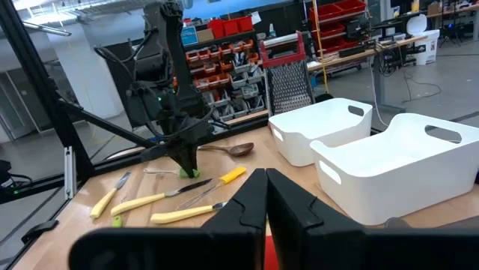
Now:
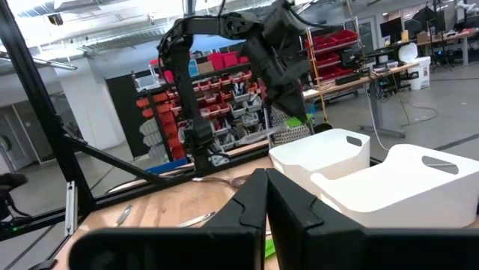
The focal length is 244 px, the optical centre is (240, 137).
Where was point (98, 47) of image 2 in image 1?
[92, 12]
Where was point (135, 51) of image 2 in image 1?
[130, 17]
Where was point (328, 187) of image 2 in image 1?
[327, 154]
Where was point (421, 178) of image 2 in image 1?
[422, 146]
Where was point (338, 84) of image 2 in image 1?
[342, 56]
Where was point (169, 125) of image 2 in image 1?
hidden
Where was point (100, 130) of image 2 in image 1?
[98, 100]
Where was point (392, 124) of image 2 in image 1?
[393, 100]
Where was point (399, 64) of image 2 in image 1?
[406, 36]
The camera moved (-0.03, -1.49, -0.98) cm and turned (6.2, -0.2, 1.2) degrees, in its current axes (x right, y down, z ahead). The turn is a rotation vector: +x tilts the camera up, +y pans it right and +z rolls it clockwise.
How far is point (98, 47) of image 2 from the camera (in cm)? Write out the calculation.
Match in image 1: (92, 12)
Lens distortion: small
Without the rotation = (92, 12) rotated by (-6.2, 0.2, -1.2) degrees = (98, 47)
Parallax in x = 98 − 98 = 0 px, too small to triangulate
Depth ≈ 455.8 cm
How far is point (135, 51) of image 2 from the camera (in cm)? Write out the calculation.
Match in image 1: (130, 17)
Lens distortion: small
Without the rotation = (130, 17) rotated by (-6.2, 0.2, -1.2) degrees = (134, 51)
Parallax in x = 134 − 135 = -1 px, too small to triangulate
Depth ≈ 473.0 cm
